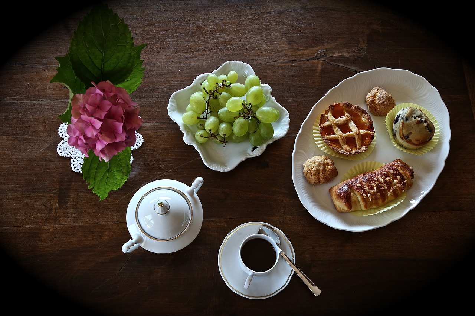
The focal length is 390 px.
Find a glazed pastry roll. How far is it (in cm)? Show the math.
Location: (372, 187)
Opposite edges: (333, 202), (413, 171)
Span in pixels = sqrt((413 - 333)^2 + (202 - 171)^2) = 86 px
Actual span: about 13.4 cm
Depth = focal length * actual span / span in pixels = 390 * 13.4 / 86 = 60.8 cm
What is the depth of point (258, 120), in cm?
60.7
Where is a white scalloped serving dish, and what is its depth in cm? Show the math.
Location: (381, 150)
Opposite edges: (314, 217), (427, 80)
Span in pixels = sqrt((427 - 314)^2 + (217 - 80)^2) = 178 px
Actual span: about 29.5 cm
Depth = focal length * actual span / span in pixels = 390 * 29.5 / 178 = 64.6 cm
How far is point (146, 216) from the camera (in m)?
0.517
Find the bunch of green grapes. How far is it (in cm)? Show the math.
Location: (231, 110)
Opposite edges: (187, 106), (278, 117)
Span in pixels = sqrt((278 - 187)^2 + (117 - 106)^2) = 92 px
Actual span: about 14.4 cm
Depth = focal length * actual span / span in pixels = 390 * 14.4 / 92 = 61.0 cm
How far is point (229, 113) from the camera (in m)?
0.595
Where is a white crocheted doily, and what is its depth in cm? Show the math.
Location: (79, 155)
Opposite edges: (56, 148), (141, 145)
Span in pixels = sqrt((141 - 56)^2 + (148 - 145)^2) = 85 px
Actual span: about 14.1 cm
Depth = focal length * actual span / span in pixels = 390 * 14.1 / 85 = 64.7 cm
